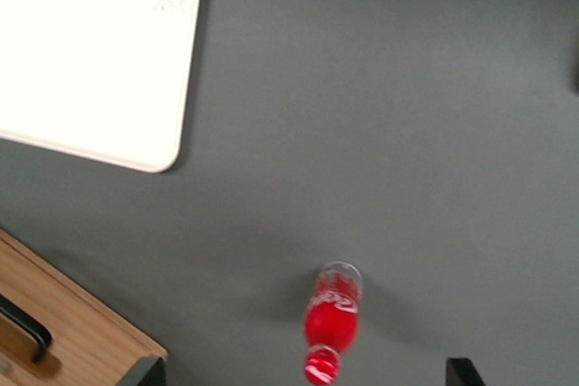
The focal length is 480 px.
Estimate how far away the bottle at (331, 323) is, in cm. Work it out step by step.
Real size: about 5.0 cm
Edge pixels: (305, 320), (357, 327)
Size in the image = sqrt((357 - 305)^2 + (327 - 320)^2) = 52 px
Depth = focal length * real size / size in the image = 480 * 5.0 / 52 = 46.2 cm
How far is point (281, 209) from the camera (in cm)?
55.7
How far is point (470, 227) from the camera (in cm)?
54.5
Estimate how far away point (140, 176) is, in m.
0.56
